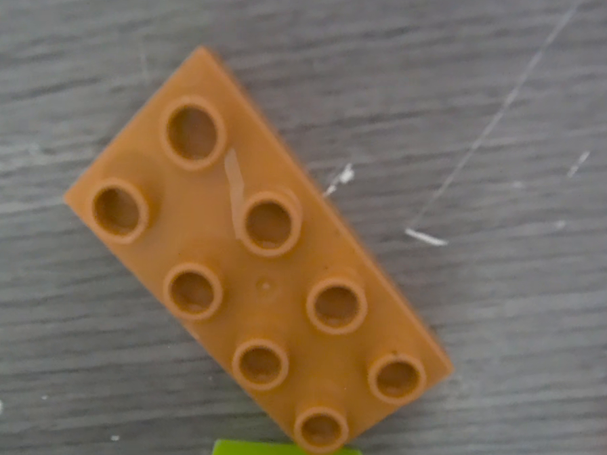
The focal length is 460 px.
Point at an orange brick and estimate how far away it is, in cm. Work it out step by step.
Position in the image: (196, 195)
Endpoints: (183, 324), (330, 205)
Size in the image = √((330 − 183)² + (324 − 205)²) = 189 px
True size ≈ 2.9 cm
Distance from the camera = focal length × true size ÷ size in the image = 460 × 2.9 ÷ 189 = 7.1 cm
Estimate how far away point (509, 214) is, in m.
0.075
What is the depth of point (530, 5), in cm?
6.5
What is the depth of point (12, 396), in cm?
9.6
